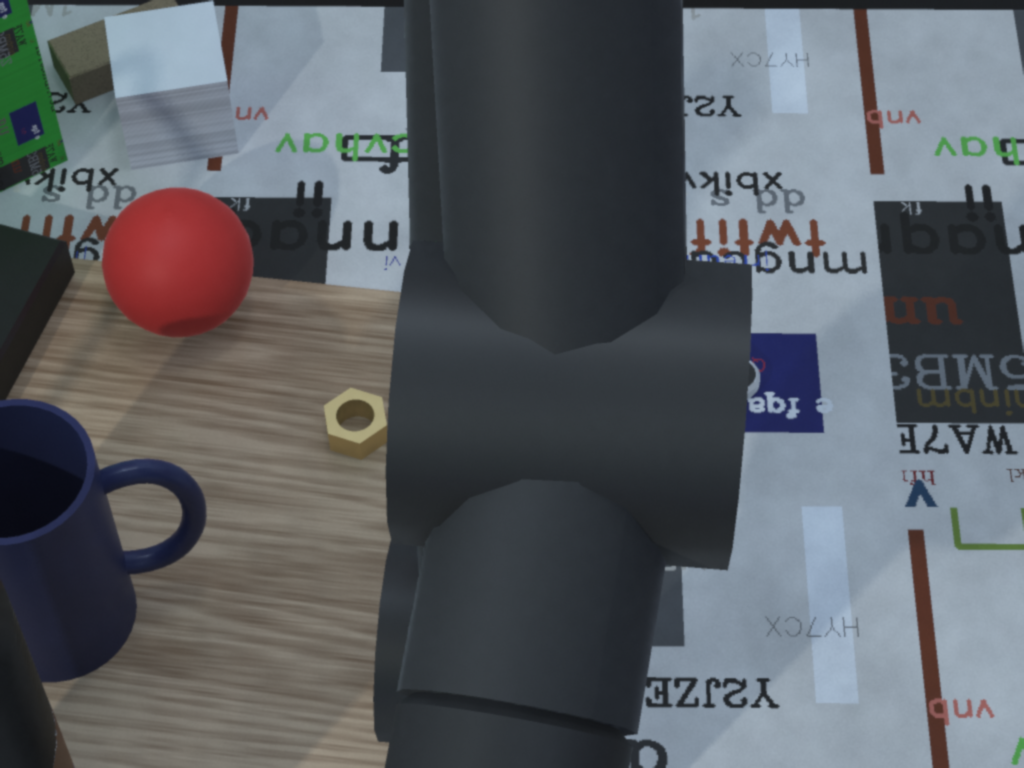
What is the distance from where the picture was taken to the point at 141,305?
972 mm

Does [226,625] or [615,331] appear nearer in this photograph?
[615,331]

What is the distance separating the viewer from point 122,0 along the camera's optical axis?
2312 mm

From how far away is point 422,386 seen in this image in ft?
1.539

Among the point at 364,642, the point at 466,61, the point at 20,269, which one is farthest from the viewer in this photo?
the point at 20,269

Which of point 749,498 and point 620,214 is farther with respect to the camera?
point 749,498

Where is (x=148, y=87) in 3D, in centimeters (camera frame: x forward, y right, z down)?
(103.0, -16.7, -13.7)

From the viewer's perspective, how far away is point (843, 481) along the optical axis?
970 millimetres

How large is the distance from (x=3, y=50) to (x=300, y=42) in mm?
172

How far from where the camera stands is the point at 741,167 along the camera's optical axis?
106.9 cm

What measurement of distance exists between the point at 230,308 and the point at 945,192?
0.343 m

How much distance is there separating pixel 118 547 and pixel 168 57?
0.263 m

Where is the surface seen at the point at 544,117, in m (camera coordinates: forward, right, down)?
(0.451, 0.007, -0.054)

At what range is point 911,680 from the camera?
916 millimetres

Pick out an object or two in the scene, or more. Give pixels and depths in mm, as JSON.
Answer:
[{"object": "nut", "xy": [356, 408], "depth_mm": 984}, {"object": "mug", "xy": [81, 548], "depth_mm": 851}]

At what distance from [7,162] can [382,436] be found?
232 mm

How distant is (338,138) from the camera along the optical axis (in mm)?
1080

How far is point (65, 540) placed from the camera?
0.838 m
